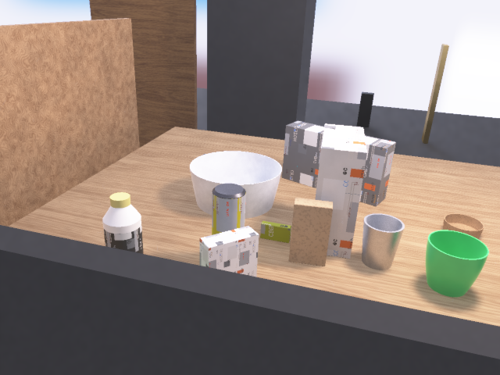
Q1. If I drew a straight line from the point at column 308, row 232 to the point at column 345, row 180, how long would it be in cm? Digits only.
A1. 10.4

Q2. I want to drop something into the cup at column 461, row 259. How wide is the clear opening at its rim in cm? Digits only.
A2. 8.2

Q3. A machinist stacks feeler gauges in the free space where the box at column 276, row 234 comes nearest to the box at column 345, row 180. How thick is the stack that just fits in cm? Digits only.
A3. 3.8

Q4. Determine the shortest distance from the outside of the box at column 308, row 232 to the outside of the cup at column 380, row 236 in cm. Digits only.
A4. 5.6

